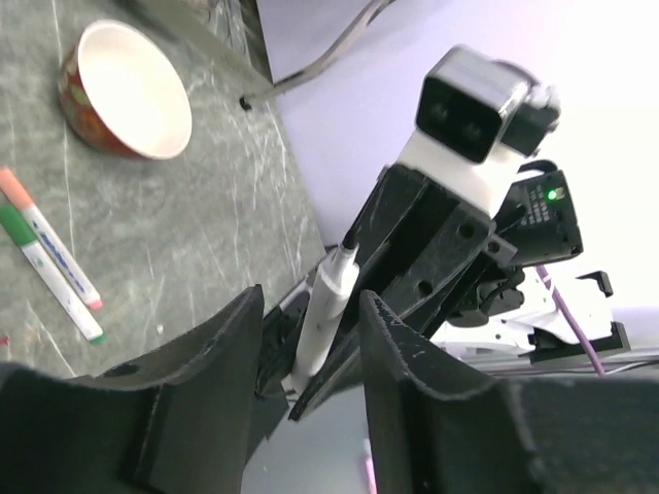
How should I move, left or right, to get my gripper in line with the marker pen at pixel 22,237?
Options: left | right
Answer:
left
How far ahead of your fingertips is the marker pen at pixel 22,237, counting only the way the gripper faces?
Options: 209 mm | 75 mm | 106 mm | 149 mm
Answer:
106 mm
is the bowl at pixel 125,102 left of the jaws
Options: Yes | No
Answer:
Yes
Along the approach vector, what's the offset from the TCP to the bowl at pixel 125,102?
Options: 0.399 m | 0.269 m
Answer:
0.269 m
